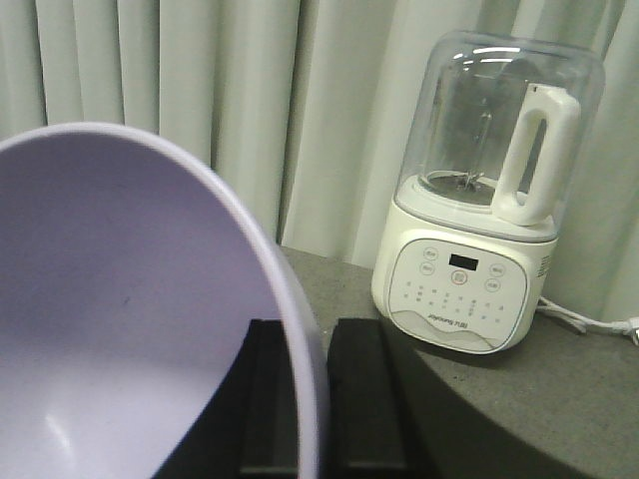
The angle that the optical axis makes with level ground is 24°.
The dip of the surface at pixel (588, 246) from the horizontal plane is 87°.
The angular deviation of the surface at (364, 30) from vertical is 2°.
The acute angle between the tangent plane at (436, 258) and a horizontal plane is 87°.
